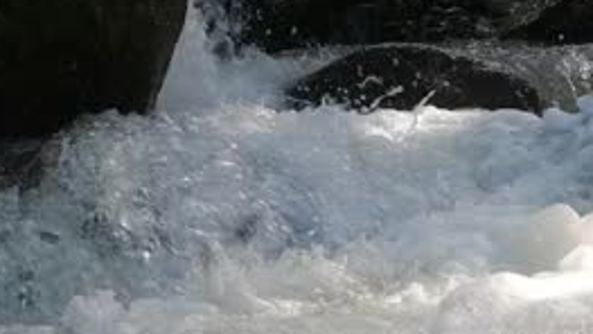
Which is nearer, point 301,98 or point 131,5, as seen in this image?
point 131,5

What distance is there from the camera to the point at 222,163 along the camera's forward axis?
681 cm

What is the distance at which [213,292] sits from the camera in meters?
5.87

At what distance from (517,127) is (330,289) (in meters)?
1.93

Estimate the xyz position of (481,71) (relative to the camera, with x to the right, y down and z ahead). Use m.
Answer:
(0.88, -0.46, 7.88)

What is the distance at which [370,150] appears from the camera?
23.6ft

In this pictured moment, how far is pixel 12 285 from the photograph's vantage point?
591cm

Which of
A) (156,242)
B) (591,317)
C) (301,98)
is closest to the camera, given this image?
(591,317)

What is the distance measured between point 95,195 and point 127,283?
0.49m

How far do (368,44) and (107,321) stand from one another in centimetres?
417

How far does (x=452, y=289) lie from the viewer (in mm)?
5667

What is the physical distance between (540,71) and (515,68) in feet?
0.44

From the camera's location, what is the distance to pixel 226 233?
638cm

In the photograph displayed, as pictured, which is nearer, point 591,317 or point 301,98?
point 591,317

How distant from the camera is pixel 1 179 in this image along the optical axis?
6.48 meters

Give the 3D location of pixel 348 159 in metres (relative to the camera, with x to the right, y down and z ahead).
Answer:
(0.22, -0.03, 7.10)

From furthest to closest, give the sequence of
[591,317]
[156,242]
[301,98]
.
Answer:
[301,98] → [156,242] → [591,317]

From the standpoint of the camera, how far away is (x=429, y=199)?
689cm

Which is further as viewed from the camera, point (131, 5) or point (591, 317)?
point (131, 5)

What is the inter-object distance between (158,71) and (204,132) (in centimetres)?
37

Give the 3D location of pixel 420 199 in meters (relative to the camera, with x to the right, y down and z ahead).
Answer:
(0.52, 0.14, 6.87)

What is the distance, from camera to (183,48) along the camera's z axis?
866 centimetres

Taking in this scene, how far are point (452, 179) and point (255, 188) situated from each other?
91 centimetres
